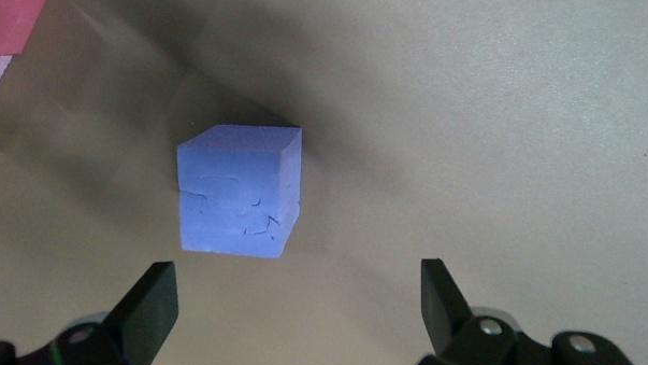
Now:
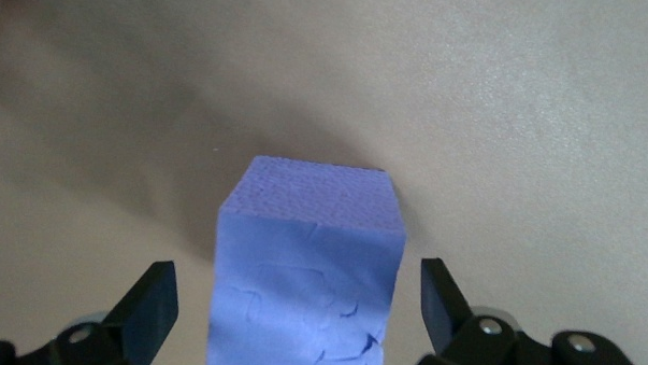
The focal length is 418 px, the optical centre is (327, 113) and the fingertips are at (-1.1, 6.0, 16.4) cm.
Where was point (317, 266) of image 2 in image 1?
[234, 175]
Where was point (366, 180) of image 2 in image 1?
[282, 131]
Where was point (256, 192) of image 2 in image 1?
[204, 139]
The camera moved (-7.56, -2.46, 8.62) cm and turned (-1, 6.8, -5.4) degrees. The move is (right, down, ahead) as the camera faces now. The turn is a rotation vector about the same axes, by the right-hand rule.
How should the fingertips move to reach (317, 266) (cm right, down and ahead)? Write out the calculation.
Same point in image 1: (234, 175)
Lens distortion: small
With the camera's turn undone = (234, 175) rotated by (1, -6.8, 5.4) degrees = (175, 158)
Shift in x = 175 - 317 = -142 px
Pixels from centre = 175 - 327 = -152 px
Depth = (focal length · move right - pixels from centre · move ahead) / shift = (418 · (-7.56) - (-152) · 8.62) / (-142) = (-3160.08 - (-1310.24)) / (-142) = -1849.84 / (-142) = 13.0 cm
Right of the camera = (x - centre x) · depth / focal length = (317 - 327) · 13.0 / 418 = -0.3 cm
Down from the camera = (y - centre y) · depth / focal length = (266 - 113) · 13.0 / 418 = 4.8 cm
Offset = (right, down, depth) - fingertips = (-0.3, 4.8, 13.0) - (-1.1, 6.0, 16.4) = (0.8, -1.2, -3.4) cm
Is that point where the fingertips would close? maybe
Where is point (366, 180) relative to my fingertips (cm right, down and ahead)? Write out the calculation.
Same point in image 1: (282, 131)
Lens distortion: small
With the camera's turn undone = (282, 131) rotated by (1, -6.8, 5.4) degrees = (230, 117)
Shift in x = 230 - 366 = -136 px
Pixels from centre = 230 - 327 = -97 px
Depth = (focal length · move right - pixels from centre · move ahead) / shift = (418 · (-7.56) - (-97) · 8.62) / (-136) = (-3160.08 - (-836.14)) / (-136) = -2323.94 / (-136) = 17.1 cm
Right of the camera = (x - centre x) · depth / focal length = (366 - 327) · 17.1 / 418 = 1.6 cm
Down from the camera = (y - centre y) · depth / focal length = (180 - 113) · 17.1 / 418 = 2.7 cm
Offset = (right, down, depth) - fingertips = (1.6, 2.7, 17.1) - (-1.1, 6.0, 16.4) = (2.7, -3.3, 0.7) cm
Is that point where the fingertips would close? no
